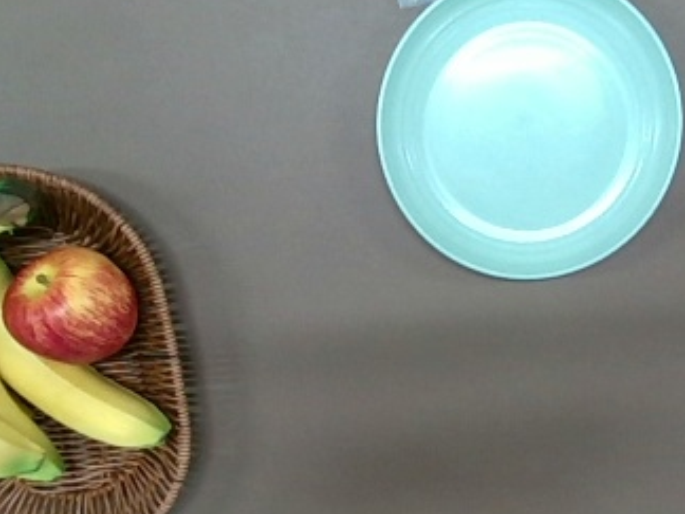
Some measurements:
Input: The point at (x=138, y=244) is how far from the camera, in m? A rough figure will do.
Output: 0.56 m.
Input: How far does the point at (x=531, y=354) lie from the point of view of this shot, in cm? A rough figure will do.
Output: 57 cm.
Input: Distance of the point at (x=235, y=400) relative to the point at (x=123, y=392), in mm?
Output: 76 mm.
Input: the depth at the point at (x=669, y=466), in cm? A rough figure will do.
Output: 56 cm.
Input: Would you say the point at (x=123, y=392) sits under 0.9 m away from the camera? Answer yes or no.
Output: Yes.
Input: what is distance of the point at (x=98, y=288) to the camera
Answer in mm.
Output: 537 mm.
